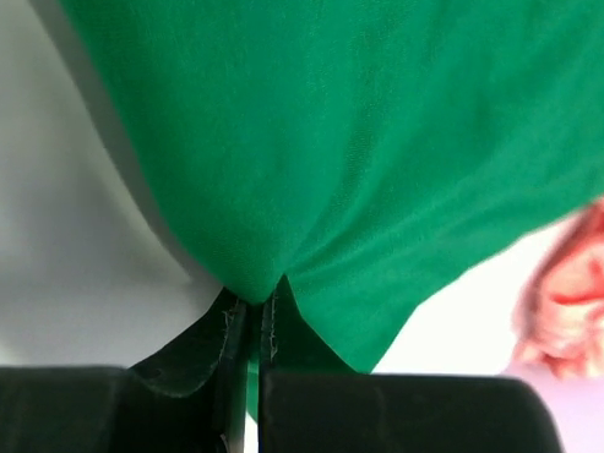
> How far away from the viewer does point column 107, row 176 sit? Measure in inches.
roughly 4.0 inches
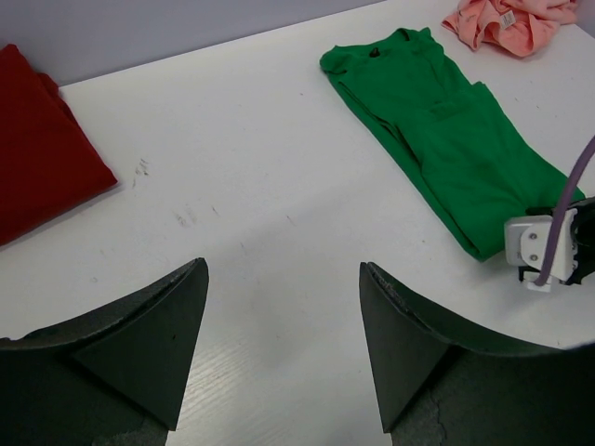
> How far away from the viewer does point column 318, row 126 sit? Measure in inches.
roughly 19.6 inches
